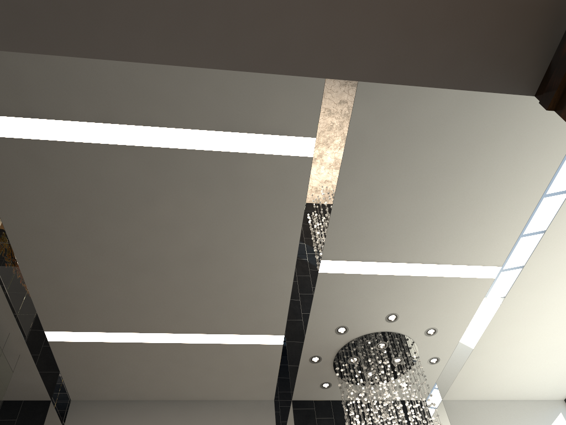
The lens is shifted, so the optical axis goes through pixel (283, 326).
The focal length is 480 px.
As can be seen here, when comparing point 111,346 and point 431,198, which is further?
point 111,346

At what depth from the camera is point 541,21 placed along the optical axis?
117 cm

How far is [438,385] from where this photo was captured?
7.92 meters

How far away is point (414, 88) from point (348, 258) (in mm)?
1990

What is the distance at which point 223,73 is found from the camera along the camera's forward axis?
13.6ft

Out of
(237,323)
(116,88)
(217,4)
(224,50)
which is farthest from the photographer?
(237,323)

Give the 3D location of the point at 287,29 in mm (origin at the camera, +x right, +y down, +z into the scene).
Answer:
(10, -716, 1147)

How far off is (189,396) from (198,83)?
4.81 meters

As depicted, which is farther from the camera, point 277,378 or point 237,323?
point 277,378

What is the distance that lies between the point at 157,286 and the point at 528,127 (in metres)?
4.38

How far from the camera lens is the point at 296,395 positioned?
7.85 metres

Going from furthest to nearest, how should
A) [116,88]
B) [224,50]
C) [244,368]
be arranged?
[244,368]
[116,88]
[224,50]

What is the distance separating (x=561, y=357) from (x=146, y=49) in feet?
26.5

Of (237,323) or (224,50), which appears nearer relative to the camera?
(224,50)

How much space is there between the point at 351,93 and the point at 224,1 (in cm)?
360

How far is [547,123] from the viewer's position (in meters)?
4.68

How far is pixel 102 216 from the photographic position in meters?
5.09

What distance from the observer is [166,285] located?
5880 mm

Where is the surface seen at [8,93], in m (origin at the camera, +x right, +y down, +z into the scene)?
(-2.38, -2.02, 4.13)

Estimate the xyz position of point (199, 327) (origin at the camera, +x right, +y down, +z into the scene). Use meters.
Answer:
(-1.13, 0.01, 6.48)

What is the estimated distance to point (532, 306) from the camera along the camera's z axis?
6.65 m

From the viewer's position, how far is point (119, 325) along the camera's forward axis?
6339mm

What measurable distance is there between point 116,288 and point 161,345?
116 cm
